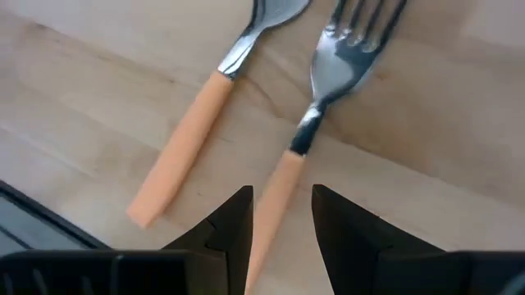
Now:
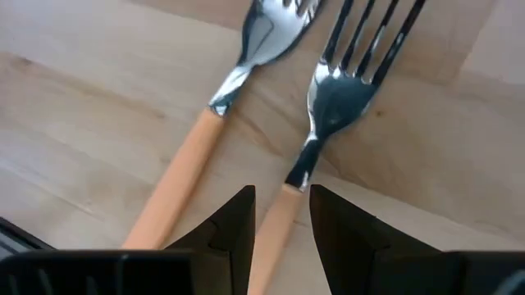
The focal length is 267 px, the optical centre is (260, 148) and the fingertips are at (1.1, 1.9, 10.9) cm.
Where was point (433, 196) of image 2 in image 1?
[432, 161]
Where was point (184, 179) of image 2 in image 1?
[189, 144]
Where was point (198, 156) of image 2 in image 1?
[204, 121]
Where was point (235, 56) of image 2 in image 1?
[246, 19]
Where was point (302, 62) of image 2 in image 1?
[310, 26]
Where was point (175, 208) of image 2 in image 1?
[180, 172]
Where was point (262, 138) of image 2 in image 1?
[267, 101]
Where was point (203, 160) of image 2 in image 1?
[208, 125]
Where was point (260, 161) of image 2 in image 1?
[265, 125]
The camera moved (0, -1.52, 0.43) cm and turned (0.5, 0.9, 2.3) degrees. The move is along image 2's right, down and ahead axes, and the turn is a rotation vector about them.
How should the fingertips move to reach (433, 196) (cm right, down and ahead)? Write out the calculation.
Same point in image 1: (432, 161)
Lens distortion: small
Corrected for the turn = (432, 161) rotated by (-0.5, -0.9, -2.3) degrees = (427, 156)
Parallax in y = 156 - 196 = -40 px
Pixels from centre = 156 - 148 = 8 px
Depth = (focal length · move down - pixels from centre · move ahead) / parallax = (267 · (-1.52) - 8 · 0.43) / (-40) = (-405.84 - 3.44) / (-40) = -409.28 / (-40) = 10.2 cm
Right of the camera = (x - centre x) · depth / focal length = (433 - 260) · 10.2 / 267 = 6.6 cm
Down from the camera = (y - centre y) · depth / focal length = (196 - 148) · 10.2 / 267 = 1.8 cm
From the fingertips = (right, down, depth) - fingertips = (6.6, 1.8, 10.2) - (1.1, 1.9, 10.9) = (5.5, -0.1, -0.7) cm
Would the fingertips close on that exact spot? no
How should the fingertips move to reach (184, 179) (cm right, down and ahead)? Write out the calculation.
Same point in image 1: (189, 144)
Lens distortion: small
Corrected for the turn = (189, 144) rotated by (-0.5, -0.9, -2.3) degrees = (184, 149)
Parallax in y = 149 - 179 = -30 px
Pixels from centre = 149 - 148 = 1 px
Depth = (focal length · move down - pixels from centre · move ahead) / parallax = (267 · (-1.52) - 1 · 0.43) / (-30) = (-405.84 - 0.43) / (-30) = -406.27 / (-30) = 13.5 cm
Right of the camera = (x - centre x) · depth / focal length = (184 - 260) · 13.5 / 267 = -3.8 cm
Down from the camera = (y - centre y) · depth / focal length = (179 - 148) · 13.5 / 267 = 1.6 cm
From the fingertips = (right, down, depth) - fingertips = (-3.8, 1.6, 13.5) - (1.1, 1.9, 10.9) = (-4.9, -0.3, 2.6) cm
Would the fingertips close on that exact spot? no
